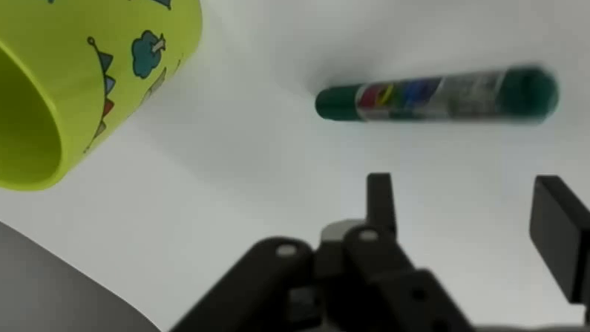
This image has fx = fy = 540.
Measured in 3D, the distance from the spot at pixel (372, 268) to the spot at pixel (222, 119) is 20.2 centimetres.
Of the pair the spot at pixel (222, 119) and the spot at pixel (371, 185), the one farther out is the spot at pixel (222, 119).
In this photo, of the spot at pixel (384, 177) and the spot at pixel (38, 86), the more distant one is the spot at pixel (38, 86).
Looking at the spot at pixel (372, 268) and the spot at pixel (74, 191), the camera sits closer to the spot at pixel (372, 268).
